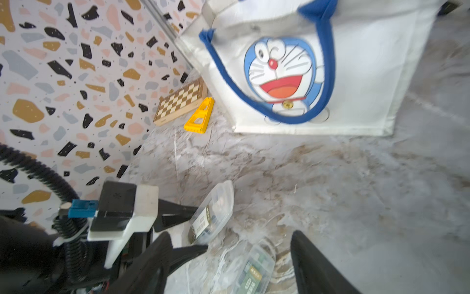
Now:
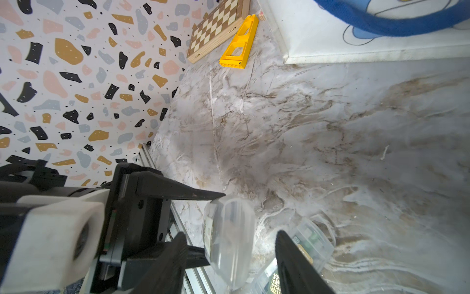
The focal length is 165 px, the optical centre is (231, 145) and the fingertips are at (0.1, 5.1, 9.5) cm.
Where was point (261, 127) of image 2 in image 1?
[218, 177]
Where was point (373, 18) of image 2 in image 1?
[275, 114]
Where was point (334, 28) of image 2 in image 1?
[259, 115]
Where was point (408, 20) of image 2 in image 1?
[290, 117]
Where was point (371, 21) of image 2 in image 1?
[274, 115]
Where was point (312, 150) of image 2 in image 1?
[255, 191]
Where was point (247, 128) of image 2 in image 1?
[208, 179]
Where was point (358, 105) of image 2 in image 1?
[279, 160]
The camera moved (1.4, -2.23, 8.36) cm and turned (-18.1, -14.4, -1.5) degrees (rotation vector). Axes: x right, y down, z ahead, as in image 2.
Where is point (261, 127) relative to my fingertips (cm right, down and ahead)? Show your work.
Same point in image 1: (218, 177)
Lens distortion: small
Without the rotation = (218, 177) rotated by (18.1, 14.4, 1.5) degrees = (260, 124)
Shift in y = 124 - 127 = -3 px, too small to triangulate
Estimated depth ≈ 31.6 cm
Right of the camera ≈ 5.7 cm
Down from the camera ≈ -3.3 cm
From the fingertips = (right, down, depth) - fingertips = (5.7, -3.3, 31.6) - (0.1, 5.1, 9.5) = (5.6, -8.4, 22.1) cm
Would the fingertips close on that exact spot? no
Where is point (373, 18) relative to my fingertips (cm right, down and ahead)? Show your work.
Same point in image 1: (275, 114)
Lens distortion: small
Without the rotation = (275, 114) rotated by (18.1, 14.4, 1.5) degrees = (335, 49)
Shift in x = 335 - 373 = -38 px
Pixels from centre = 335 - 231 = 104 px
Depth = (focal length × move right - pixels from centre × move ahead) / shift = (165 × 1.4 - 104 × 8.36) / (-38) = (231 - 869.44) / (-38) = -638.44 / (-38) = 16.8 cm
Right of the camera ≈ 14.5 cm
Down from the camera ≈ -12.1 cm
From the fingertips = (right, down, depth) - fingertips = (14.5, -12.1, 16.8) - (0.1, 5.1, 9.5) = (14.4, -17.2, 7.3) cm
Would the fingertips close on that exact spot? no
